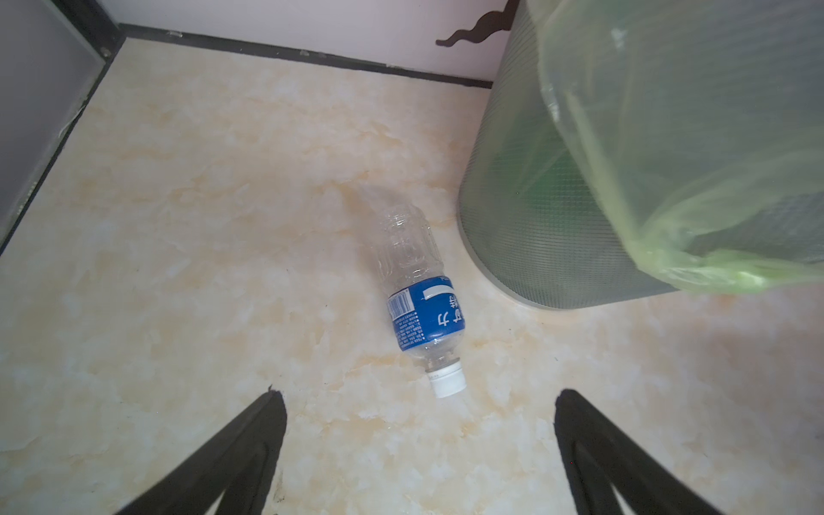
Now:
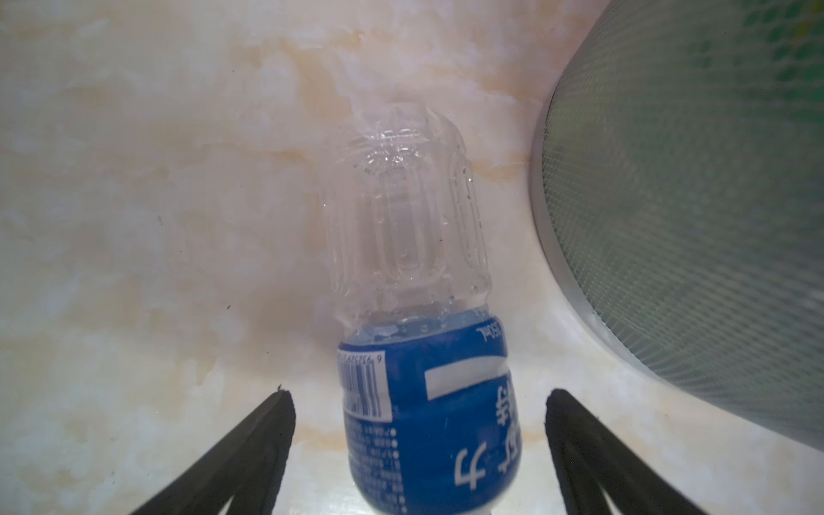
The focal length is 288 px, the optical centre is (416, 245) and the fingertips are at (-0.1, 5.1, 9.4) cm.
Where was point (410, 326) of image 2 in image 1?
[415, 279]
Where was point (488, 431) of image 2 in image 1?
[448, 308]
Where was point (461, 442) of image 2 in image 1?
[439, 311]
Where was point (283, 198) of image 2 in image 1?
[343, 251]
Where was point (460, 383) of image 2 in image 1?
[435, 293]
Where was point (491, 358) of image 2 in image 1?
[445, 286]
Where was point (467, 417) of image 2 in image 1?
[439, 303]
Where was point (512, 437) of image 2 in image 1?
[458, 313]
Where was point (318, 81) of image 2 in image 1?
[352, 196]
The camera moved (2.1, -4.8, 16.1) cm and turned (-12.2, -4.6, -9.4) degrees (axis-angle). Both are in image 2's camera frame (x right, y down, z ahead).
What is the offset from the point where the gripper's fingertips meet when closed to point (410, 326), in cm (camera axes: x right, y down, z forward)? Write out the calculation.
Match in image 1: (415, 279)
Lens distortion: small
With the camera's turn undone = (415, 279) rotated by (12.2, 4.6, 9.4) degrees = (438, 219)
Parallax in y = 219 - 326 = -107 px
Pixels from centre = 219 - 245 = -26 px
Depth = (focal length · move down - pixels from centre · move ahead) / parallax = (288 · (-4.8) - (-26) · 16.1) / (-107) = (-1382.4 - (-418.6)) / (-107) = -963.8 / (-107) = 9.0 cm
Right of the camera = (x - centre x) · depth / focal length = (410 - 416) · 9.0 / 288 = -0.2 cm
Down from the camera = (y - centre y) · depth / focal length = (326 - 245) · 9.0 / 288 = 2.5 cm
From the fingertips = (right, down, depth) - fingertips = (-0.2, 2.5, 9.0) - (-0.1, 5.1, 9.4) = (-0.1, -2.6, -0.4) cm
Between the fingers? no
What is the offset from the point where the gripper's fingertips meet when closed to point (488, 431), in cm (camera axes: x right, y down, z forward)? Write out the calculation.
Match in image 1: (448, 308)
Lens distortion: small
With the camera's turn undone = (448, 308) rotated by (12.2, 4.6, 9.4) degrees = (465, 252)
Parallax in y = 252 - 431 = -179 px
Pixels from centre = 252 - 245 = 7 px
Depth = (focal length · move down - pixels from centre · move ahead) / parallax = (288 · (-4.8) - 7 · 16.1) / (-179) = (-1382.4 - 112.7) / (-179) = -1495.1 / (-179) = 8.4 cm
Right of the camera ≈ 2.1 cm
Down from the camera ≈ 5.0 cm
From the fingertips = (right, down, depth) - fingertips = (2.1, 5.0, 8.4) - (-0.1, 5.1, 9.4) = (2.2, -0.1, -1.0) cm
Between the fingers? maybe
